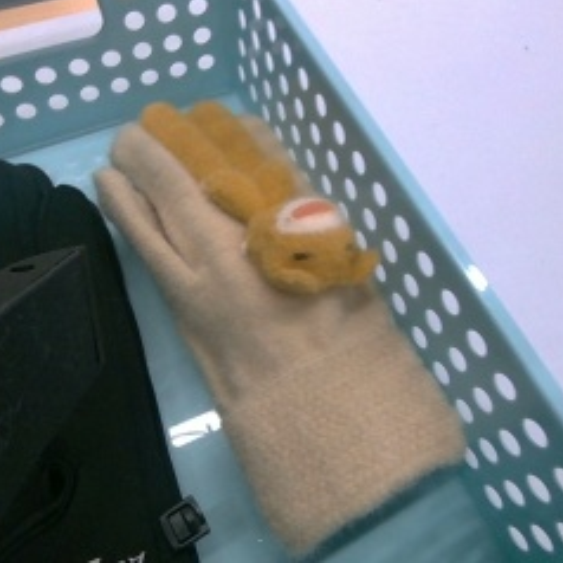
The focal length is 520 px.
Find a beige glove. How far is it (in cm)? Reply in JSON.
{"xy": [339, 419], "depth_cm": 16.9}
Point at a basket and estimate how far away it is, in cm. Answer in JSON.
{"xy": [538, 505], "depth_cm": 15.9}
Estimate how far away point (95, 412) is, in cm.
18.1
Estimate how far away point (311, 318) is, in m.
0.18
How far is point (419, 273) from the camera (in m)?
0.17
